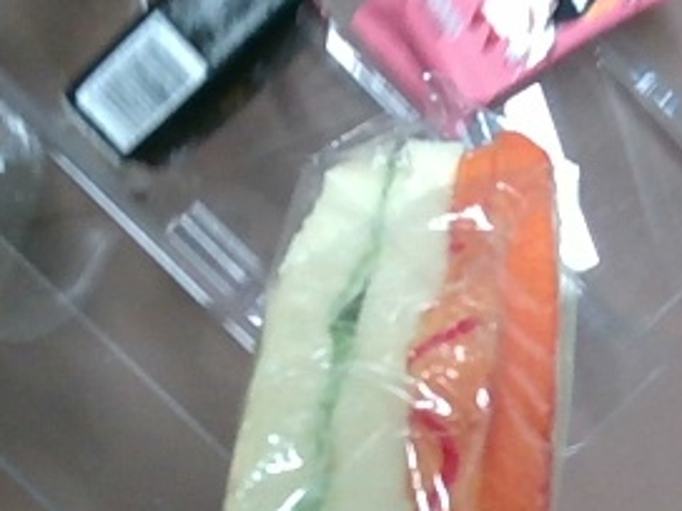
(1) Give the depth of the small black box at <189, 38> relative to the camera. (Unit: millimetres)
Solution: 275 mm
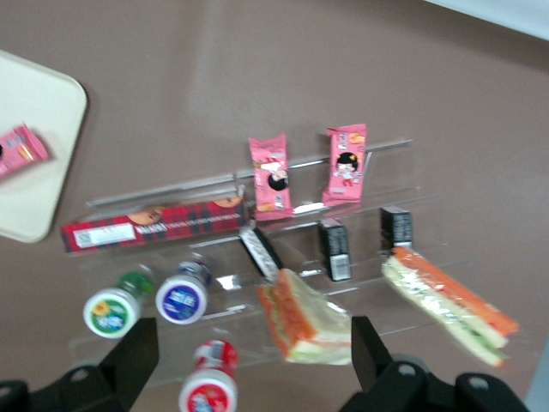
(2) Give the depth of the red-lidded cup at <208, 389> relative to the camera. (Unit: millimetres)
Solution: 334 mm
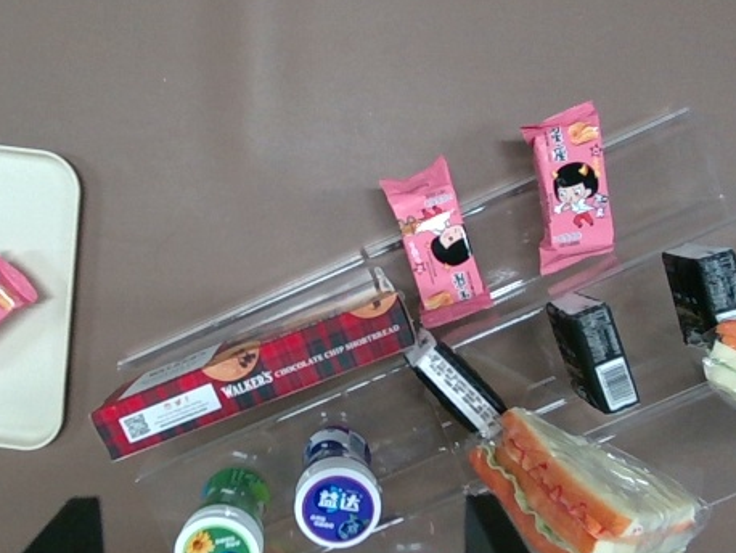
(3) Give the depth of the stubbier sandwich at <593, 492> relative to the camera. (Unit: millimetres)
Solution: 318 mm
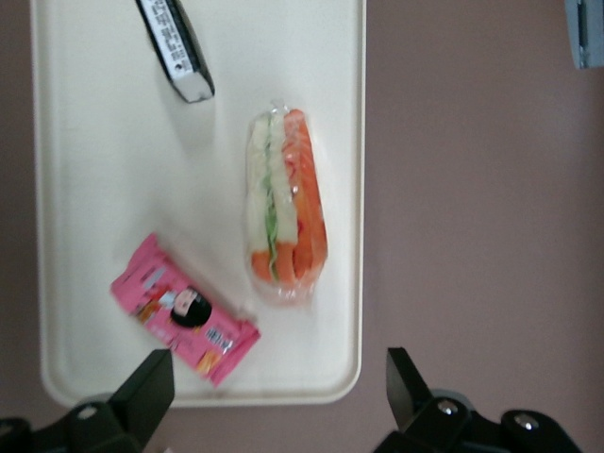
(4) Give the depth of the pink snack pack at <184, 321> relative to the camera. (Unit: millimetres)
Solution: 278 mm
